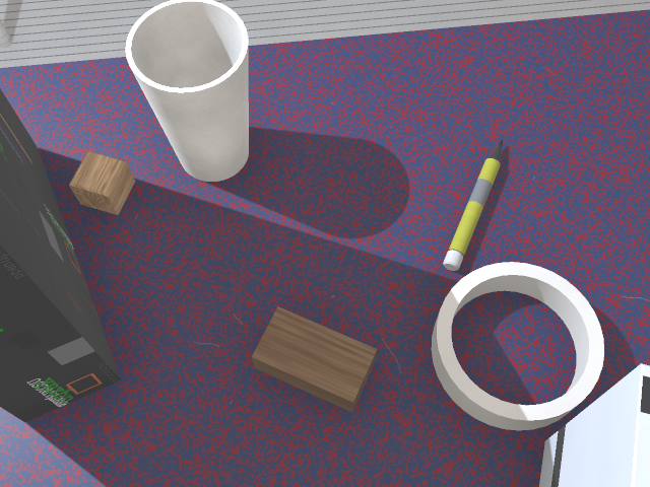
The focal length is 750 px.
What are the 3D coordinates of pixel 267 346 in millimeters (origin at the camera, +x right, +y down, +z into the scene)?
(-32, 57, 419)

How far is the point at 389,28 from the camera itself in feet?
5.41

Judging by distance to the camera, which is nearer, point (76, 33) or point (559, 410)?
point (559, 410)

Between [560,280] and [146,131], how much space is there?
28.4cm

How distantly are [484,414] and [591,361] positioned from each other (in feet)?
0.21

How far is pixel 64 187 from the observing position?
49.0 cm

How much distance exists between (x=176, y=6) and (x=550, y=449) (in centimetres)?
31.6

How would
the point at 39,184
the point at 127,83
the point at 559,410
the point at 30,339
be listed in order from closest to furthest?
the point at 30,339
the point at 559,410
the point at 39,184
the point at 127,83

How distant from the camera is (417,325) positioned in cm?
44.7

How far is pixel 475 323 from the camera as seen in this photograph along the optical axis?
0.45 metres

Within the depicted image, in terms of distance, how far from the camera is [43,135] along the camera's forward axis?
0.51m

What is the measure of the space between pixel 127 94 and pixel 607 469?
38.8 centimetres

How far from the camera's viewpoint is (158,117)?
43.2cm

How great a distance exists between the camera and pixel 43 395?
0.40 meters

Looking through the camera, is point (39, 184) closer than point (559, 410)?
No

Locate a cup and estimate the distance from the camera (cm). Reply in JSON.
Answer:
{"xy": [192, 60], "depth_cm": 45.7}

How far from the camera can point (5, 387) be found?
0.37 metres

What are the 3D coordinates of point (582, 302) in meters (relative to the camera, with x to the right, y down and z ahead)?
(0.146, 0.034, 0.426)

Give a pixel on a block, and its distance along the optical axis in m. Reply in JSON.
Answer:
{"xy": [103, 183], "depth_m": 0.461}
